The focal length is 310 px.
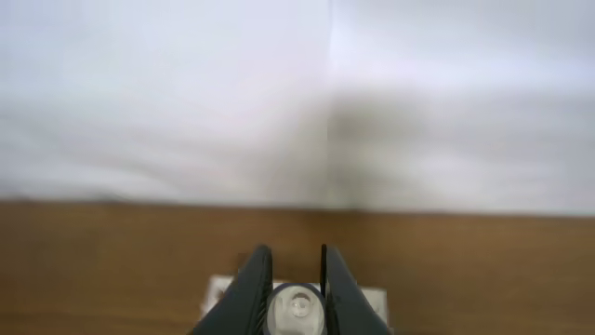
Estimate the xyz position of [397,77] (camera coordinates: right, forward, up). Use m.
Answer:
(0.093, 0.279, 0.085)

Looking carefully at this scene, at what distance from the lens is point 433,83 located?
280 mm

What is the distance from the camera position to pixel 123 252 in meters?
0.452

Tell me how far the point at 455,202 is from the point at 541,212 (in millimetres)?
129

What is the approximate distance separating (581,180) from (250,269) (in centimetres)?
47.0

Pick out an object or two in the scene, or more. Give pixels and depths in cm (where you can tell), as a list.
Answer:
- test tube [297,307]: 7.3 cm
- rack [376,298]

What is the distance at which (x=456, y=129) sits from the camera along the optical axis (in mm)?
326

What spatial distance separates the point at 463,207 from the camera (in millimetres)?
441

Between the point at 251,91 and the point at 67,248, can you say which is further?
the point at 67,248

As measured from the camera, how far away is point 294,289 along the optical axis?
0.250ft

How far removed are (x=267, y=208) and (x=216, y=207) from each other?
8.3 cm

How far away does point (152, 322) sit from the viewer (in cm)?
38.9

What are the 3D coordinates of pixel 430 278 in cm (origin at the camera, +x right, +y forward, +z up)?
(17.5, 39.4, -14.1)

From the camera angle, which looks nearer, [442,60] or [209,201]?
[442,60]

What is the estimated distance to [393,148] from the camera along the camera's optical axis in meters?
0.357

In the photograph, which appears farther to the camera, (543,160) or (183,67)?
(543,160)

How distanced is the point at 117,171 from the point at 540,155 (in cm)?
54.7

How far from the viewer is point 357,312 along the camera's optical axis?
0.218ft
